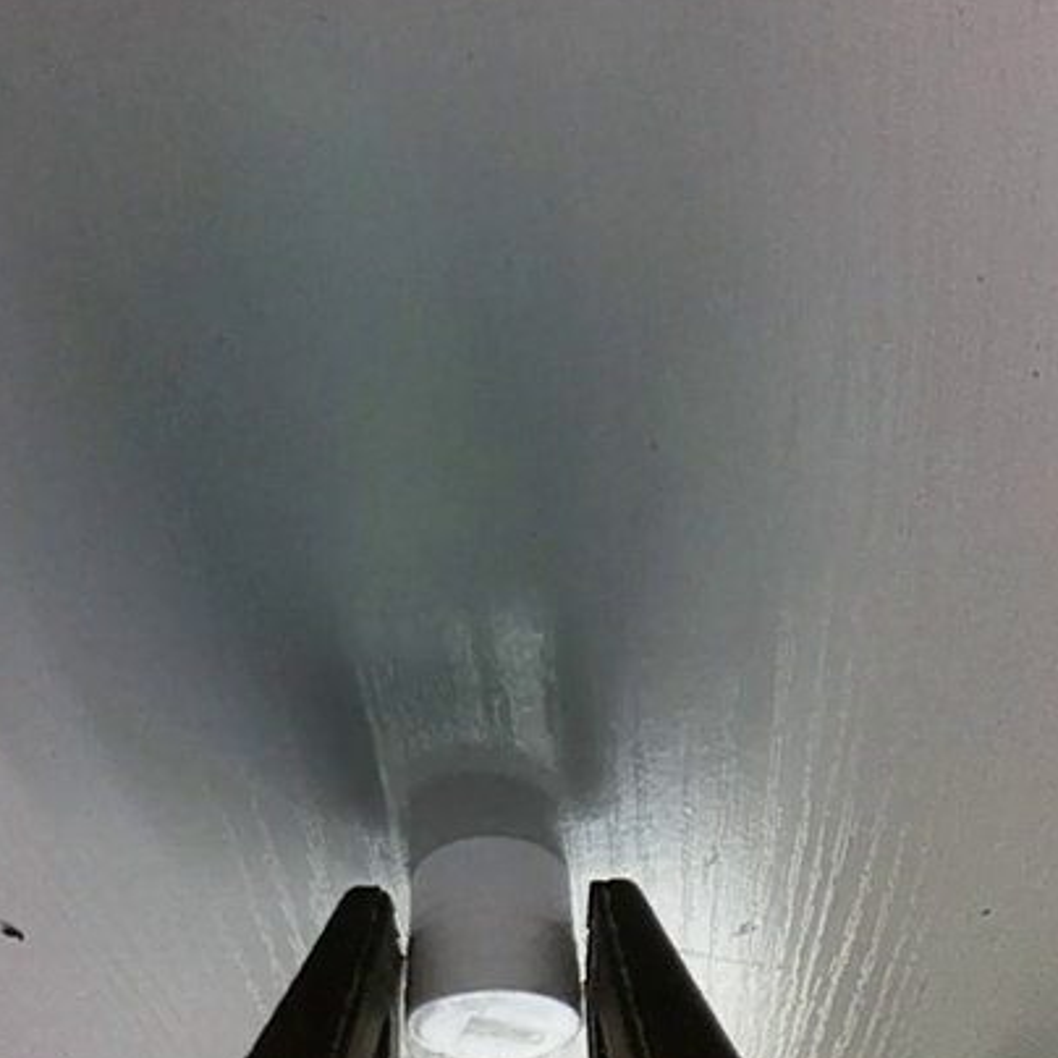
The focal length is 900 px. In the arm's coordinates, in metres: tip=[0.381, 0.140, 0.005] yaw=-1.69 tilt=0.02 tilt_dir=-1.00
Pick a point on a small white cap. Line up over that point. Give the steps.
Small white cap: at (485, 886)
Where the gripper would land: (491, 926)
Offset right in the picture ≈ 0.000 m
Offset up in the picture ≈ 0.012 m
Picture right, in the arm's axes = (cos(yaw), sin(yaw)) = (cos(-1.69), sin(-1.69)) = (-0.119, -0.993)
Picture up, in the arm's axes = (-sin(yaw), cos(yaw)) = (0.993, -0.119)
Move = offset right · picture right + offset up · picture up = 0.000 · (-0.119, -0.993) + 0.012 · (0.993, -0.119) = (0.012, -0.001) m
New position = tip + move = (0.381, 0.140) + (0.012, -0.001) = (0.393, 0.139) m
Length of the move = √(0.012² + (-0.001)²) = 0.012 m
Already lined up (within 0.02 m)? 0.012 < 0.02, so yes
